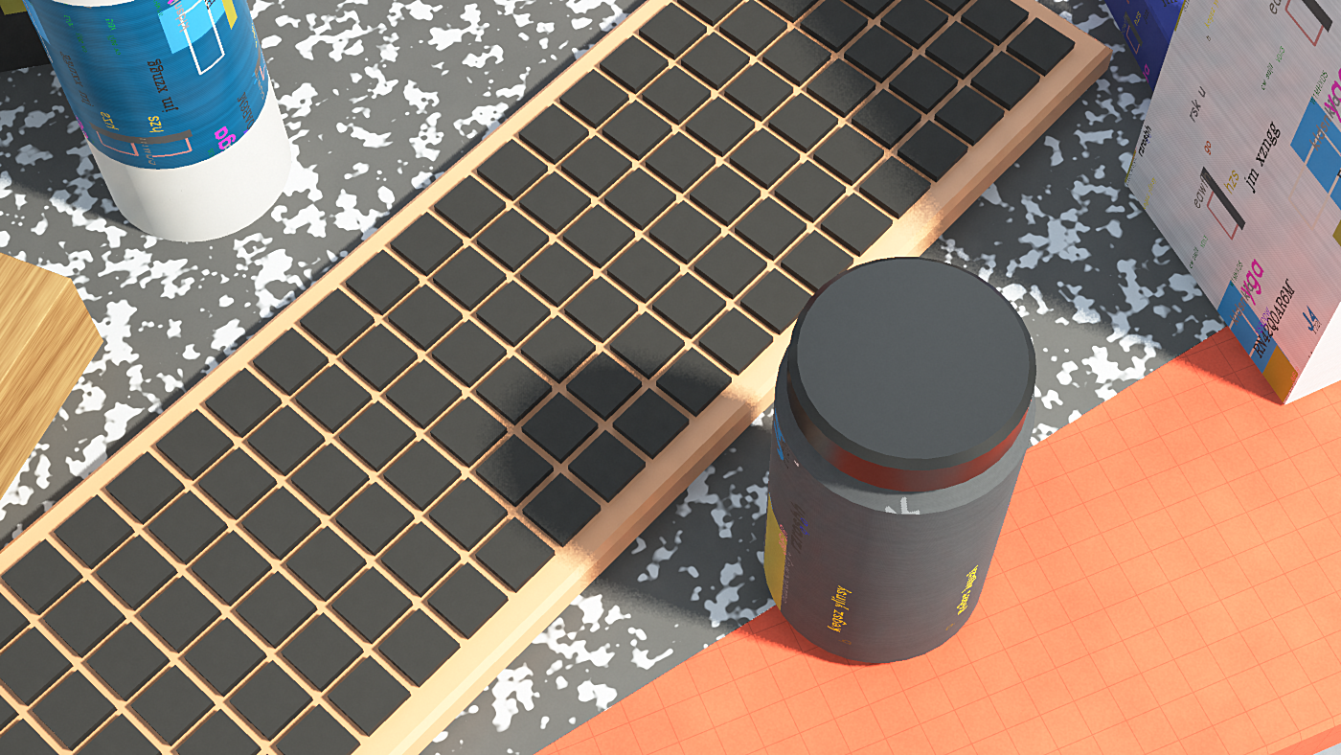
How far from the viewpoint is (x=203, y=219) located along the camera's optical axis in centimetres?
61.8

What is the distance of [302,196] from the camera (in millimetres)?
636

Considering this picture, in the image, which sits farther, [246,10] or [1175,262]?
[1175,262]

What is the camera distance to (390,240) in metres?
0.610

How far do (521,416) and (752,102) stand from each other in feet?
0.442

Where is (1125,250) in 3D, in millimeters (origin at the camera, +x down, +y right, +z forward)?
(-41, 145, 622)

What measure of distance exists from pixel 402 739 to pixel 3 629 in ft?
0.386

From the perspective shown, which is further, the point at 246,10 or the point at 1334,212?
the point at 246,10

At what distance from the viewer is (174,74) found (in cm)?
55.8

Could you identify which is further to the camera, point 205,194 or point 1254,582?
point 205,194

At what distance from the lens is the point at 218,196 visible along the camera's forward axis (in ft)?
2.006

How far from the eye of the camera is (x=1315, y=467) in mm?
584

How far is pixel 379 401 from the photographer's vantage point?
578mm

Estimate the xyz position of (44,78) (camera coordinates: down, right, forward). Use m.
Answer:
(-0.102, -0.213, 0.662)

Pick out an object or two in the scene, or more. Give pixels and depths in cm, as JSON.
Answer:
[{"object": "jar", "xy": [895, 455], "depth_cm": 44.9}]

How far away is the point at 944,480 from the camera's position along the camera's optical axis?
17.93 inches

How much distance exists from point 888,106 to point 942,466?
0.211 meters

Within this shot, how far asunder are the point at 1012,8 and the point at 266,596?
310 millimetres
